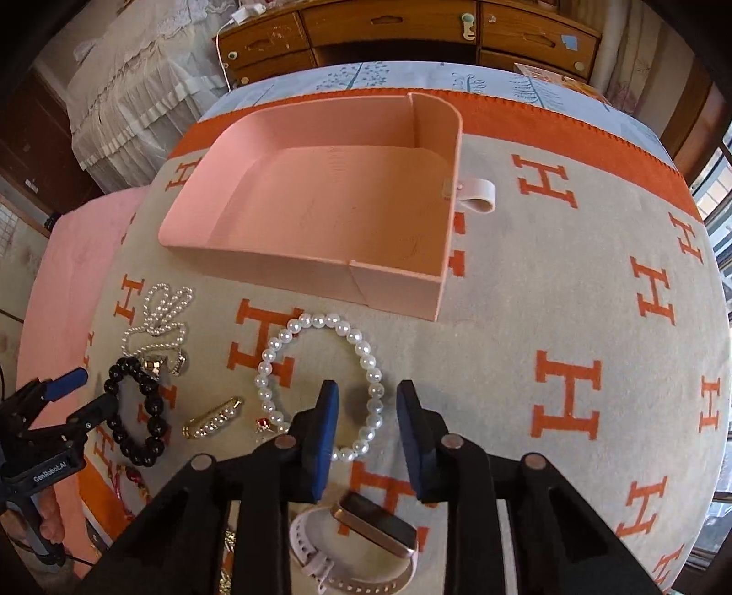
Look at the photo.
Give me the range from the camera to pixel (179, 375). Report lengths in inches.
6.2 inches
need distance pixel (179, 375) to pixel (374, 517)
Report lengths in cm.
15.2 centimeters
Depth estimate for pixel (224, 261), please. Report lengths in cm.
13.7 centimeters
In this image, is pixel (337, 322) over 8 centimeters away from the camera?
yes
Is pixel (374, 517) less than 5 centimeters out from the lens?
no
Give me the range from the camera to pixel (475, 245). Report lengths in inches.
5.8 inches
